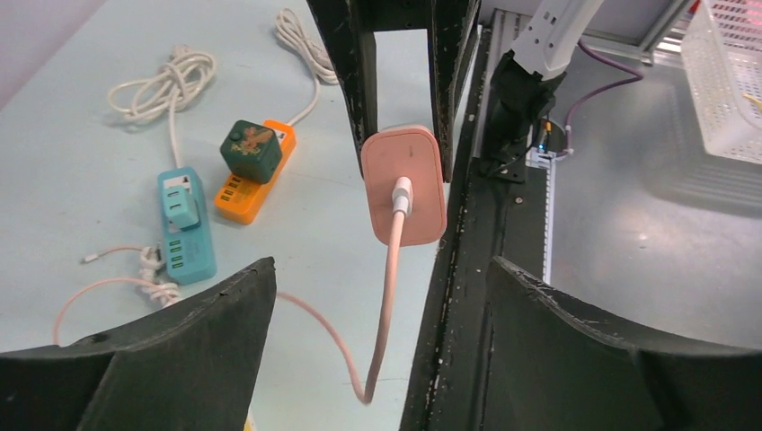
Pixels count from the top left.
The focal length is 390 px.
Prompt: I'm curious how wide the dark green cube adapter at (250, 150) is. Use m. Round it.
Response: Approximately 0.07 m.

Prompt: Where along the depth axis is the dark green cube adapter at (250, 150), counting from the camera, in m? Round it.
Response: Approximately 0.48 m.

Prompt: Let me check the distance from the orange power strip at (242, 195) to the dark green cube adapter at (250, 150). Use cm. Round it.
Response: Approximately 7 cm.

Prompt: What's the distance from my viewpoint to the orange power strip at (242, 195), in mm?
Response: Approximately 517 mm.

